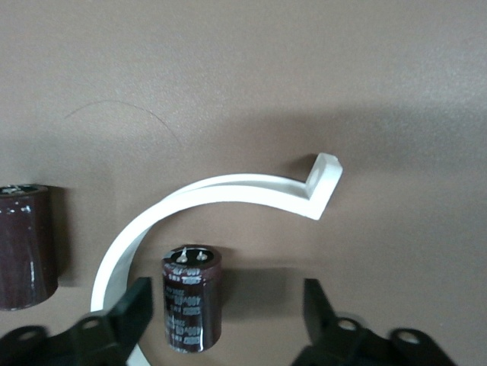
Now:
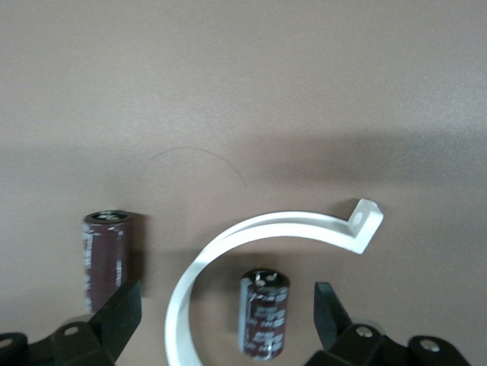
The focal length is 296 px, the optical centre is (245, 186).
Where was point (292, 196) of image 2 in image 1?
[238, 156]
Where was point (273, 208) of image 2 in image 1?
[216, 172]
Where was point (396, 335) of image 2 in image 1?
[366, 314]
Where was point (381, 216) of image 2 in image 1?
[340, 169]
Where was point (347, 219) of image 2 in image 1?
[304, 181]
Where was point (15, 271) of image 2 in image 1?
out of view
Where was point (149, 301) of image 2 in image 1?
[79, 291]
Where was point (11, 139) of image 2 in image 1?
out of view
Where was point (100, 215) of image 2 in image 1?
[5, 189]
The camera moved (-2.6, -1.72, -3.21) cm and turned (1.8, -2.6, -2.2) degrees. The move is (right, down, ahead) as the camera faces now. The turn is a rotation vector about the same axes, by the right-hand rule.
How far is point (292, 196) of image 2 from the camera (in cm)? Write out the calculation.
In image 1: (238, 156)
Lens distortion: small
Corrected for the turn = (238, 156) rotated by (-1.8, 2.6, 2.2) degrees = (252, 165)
Shift in x = 252 - 292 = -40 px
Pixels from centre = 252 - 245 = 7 px
Depth = (focal length · move right - pixels from centre · move ahead) / shift = (296 · (-2.6) - 7 · (-3.21)) / (-40) = (-769.6 - (-22.47)) / (-40) = -747.13 / (-40) = 18.7 cm
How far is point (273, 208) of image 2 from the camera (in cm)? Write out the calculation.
In image 1: (216, 172)
Lens distortion: small
Corrected for the turn = (216, 172) rotated by (-1.8, 2.6, 2.2) degrees = (230, 180)
Shift in x = 230 - 273 = -43 px
Pixels from centre = 230 - 245 = -15 px
Depth = (focal length · move right - pixels from centre · move ahead) / shift = (296 · (-2.6) - (-15) · (-3.21)) / (-43) = (-769.6 - 48.15) / (-43) = -817.75 / (-43) = 19.0 cm
